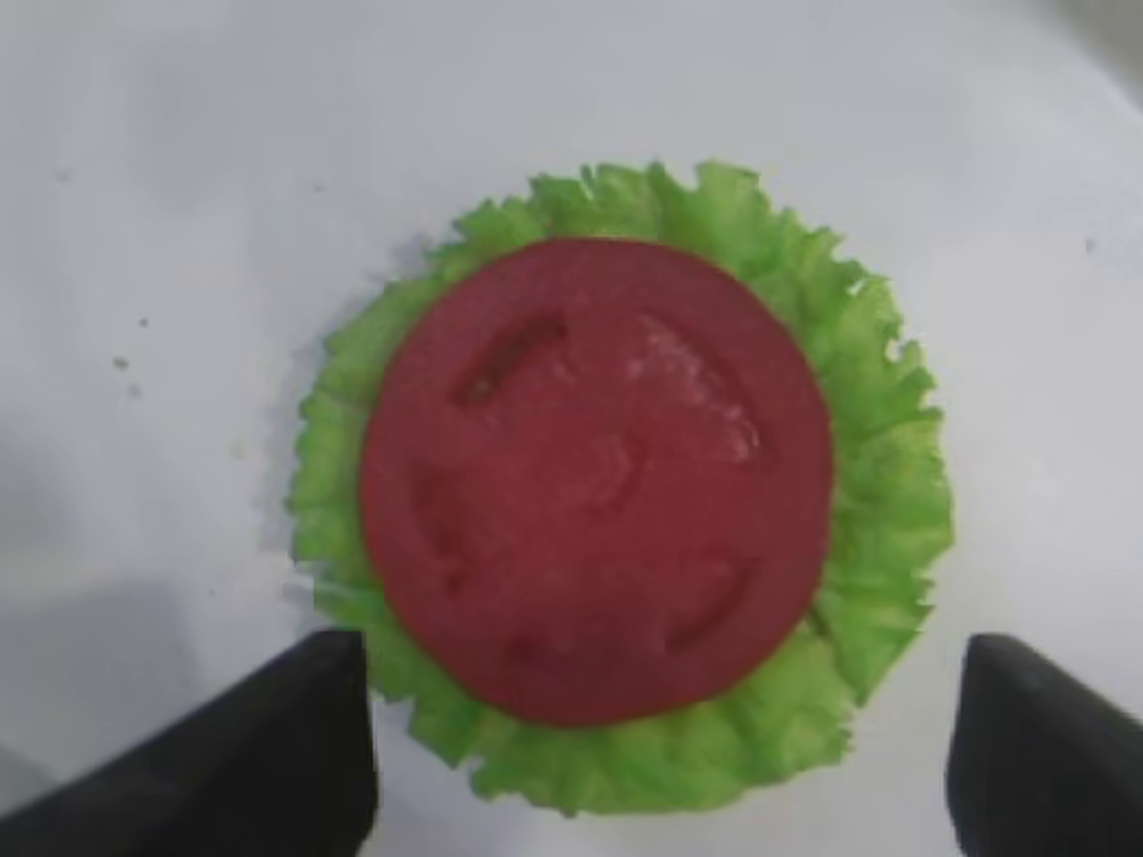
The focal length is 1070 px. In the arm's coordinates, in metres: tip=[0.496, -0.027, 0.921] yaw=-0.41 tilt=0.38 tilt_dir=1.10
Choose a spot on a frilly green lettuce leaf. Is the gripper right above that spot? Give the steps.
Frilly green lettuce leaf: pixel (779, 724)
Going straight down, the gripper lands at: (656, 640)
Offset right in the image ≈ 0.022 m
Offset up in the image ≈ -0.016 m
Image right, in the arm's axes = (cos(yaw), sin(yaw)) = (cos(-0.41), sin(-0.41)) = (0.917, -0.399)
Image up, in the arm's axes = (-sin(yaw), cos(yaw)) = (0.399, 0.917)
Move = offset right · image right + offset up · image up = 0.022 · (0.917, -0.399) + (-0.016) · (0.399, 0.917) = (0.014, -0.023) m
Goal = tip + move = (0.496, -0.027) + (0.014, -0.023) = (0.510, -0.050) m
Distance to move = √(0.014² + (-0.023)²) = 0.027 m
Lined up (within 0.02 m)? 0.027 ≥ 0.02, so no
